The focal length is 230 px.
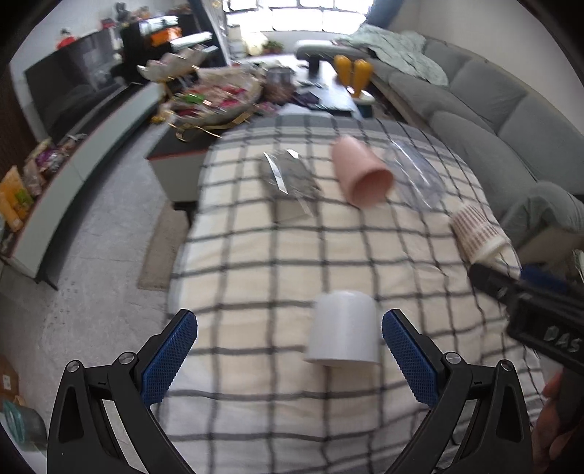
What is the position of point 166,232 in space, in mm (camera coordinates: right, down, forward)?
(-550, -67, 903)

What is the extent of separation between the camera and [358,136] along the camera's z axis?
42.1 cm

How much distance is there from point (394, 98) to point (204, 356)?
6.162ft

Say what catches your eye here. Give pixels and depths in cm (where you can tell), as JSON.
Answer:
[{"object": "checked cloth", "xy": [277, 255], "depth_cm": 27.5}, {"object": "grey sofa", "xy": [493, 102]}, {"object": "pink cup", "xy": [361, 171], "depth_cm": 26.4}, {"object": "clear wrapper", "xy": [288, 175]}, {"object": "white cup", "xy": [343, 328], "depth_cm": 17.0}]

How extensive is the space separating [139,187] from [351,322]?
1.379 metres

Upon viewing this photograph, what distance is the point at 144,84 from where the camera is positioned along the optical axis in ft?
4.306

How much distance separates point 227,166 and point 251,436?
1.297 ft

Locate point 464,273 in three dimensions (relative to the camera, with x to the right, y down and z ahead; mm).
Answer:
(261, 38, 258)

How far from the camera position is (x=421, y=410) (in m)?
0.170

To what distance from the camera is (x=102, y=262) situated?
2.703 ft

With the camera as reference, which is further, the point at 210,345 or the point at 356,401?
the point at 210,345

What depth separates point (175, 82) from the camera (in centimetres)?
156.1

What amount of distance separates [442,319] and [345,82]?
54.27 inches

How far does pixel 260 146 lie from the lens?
0.396 metres

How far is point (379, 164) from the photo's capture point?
0.266 meters

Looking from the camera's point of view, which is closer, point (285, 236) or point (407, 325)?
point (407, 325)

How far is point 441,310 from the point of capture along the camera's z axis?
0.762 ft

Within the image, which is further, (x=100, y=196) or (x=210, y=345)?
(x=100, y=196)
